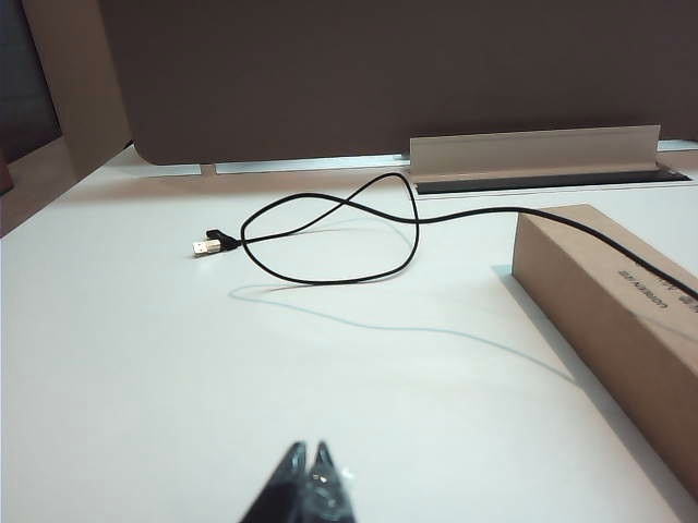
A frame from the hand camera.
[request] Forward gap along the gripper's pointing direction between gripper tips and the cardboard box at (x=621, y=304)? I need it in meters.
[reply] 0.19m
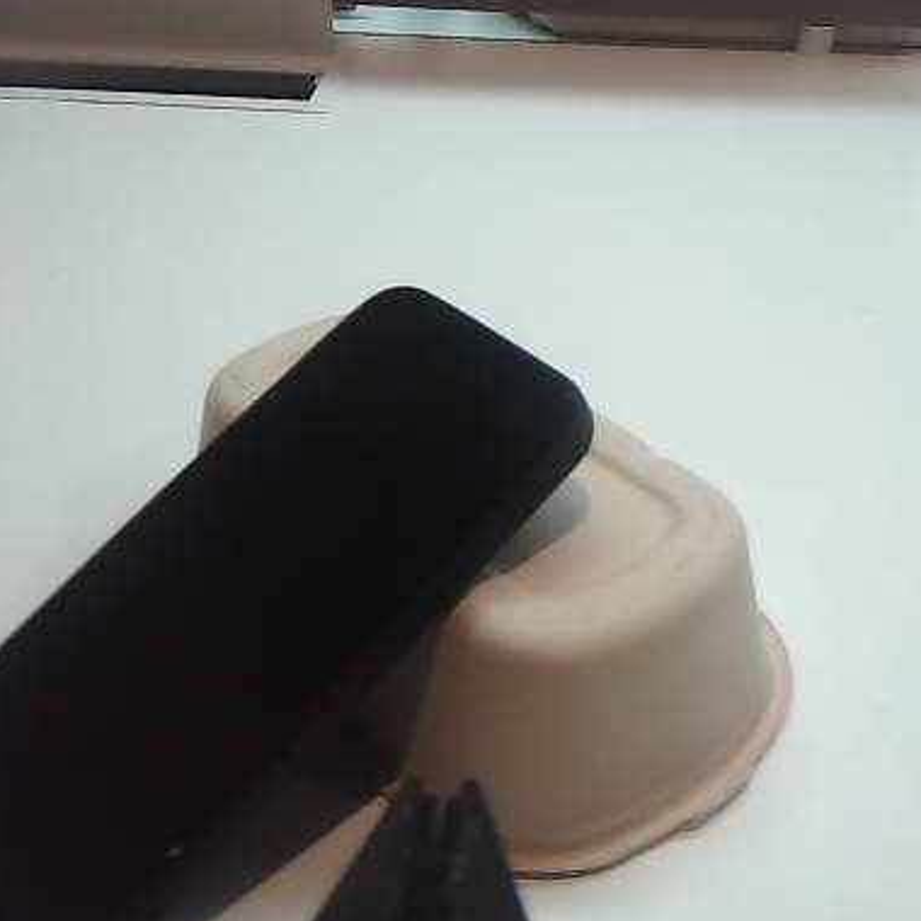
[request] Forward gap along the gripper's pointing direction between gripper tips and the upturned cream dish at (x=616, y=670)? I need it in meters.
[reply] 0.11m
